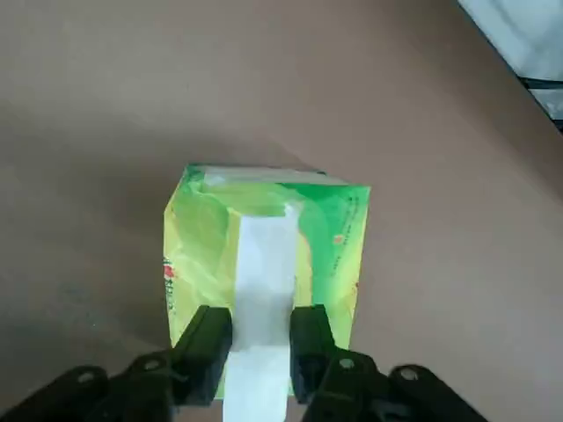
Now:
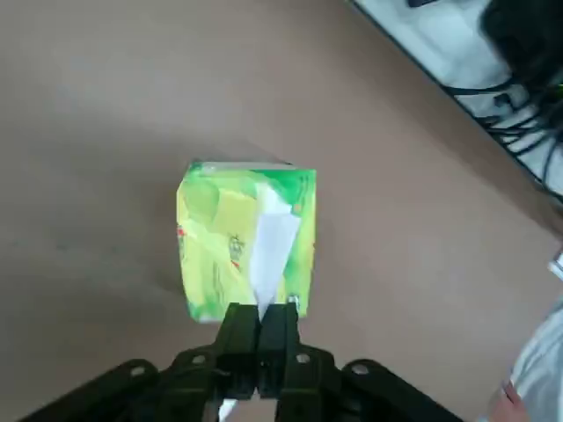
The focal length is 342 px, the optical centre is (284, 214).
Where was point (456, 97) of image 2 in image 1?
[533, 91]
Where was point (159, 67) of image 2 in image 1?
[145, 27]
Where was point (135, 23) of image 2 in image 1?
out of view
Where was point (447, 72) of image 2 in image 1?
[524, 58]
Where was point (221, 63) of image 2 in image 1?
[234, 28]
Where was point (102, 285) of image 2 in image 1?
[54, 338]
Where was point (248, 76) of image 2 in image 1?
[272, 48]
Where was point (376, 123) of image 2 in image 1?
[435, 122]
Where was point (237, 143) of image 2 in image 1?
[252, 143]
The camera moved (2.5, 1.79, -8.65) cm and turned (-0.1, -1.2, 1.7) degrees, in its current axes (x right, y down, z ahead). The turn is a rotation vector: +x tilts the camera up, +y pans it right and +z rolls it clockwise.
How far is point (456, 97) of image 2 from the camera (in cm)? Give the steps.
Match in image 1: (533, 91)
Lens distortion: small
With the camera's turn undone = (533, 91) rotated by (0.1, 1.2, -1.7) degrees = (540, 81)
Parallax in x = 540 - 456 = 84 px
Pixels from centre = 540 - 284 = 256 px
Depth = (focal length · move right - pixels from centre · move ahead) / parallax = (342 · 2.5 - 256 · (-8.65)) / 84 = (855 - (-2214.4)) / 84 = 3069.4 / 84 = 36.5 cm
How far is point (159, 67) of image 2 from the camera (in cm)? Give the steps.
Match in image 1: (145, 27)
Lens distortion: small
With the camera's turn undone = (145, 27) rotated by (0.1, 1.2, -1.7) degrees = (148, 32)
Parallax in y = 32 - 67 = -35 px
Pixels from centre = 32 - 214 = -182 px
Depth = (focal length · move down - pixels from centre · move ahead) / parallax = (342 · 1.79 - (-182) · (-8.65)) / (-35) = (612.18 - 1574.3) / (-35) = -962.12 / (-35) = 27.5 cm
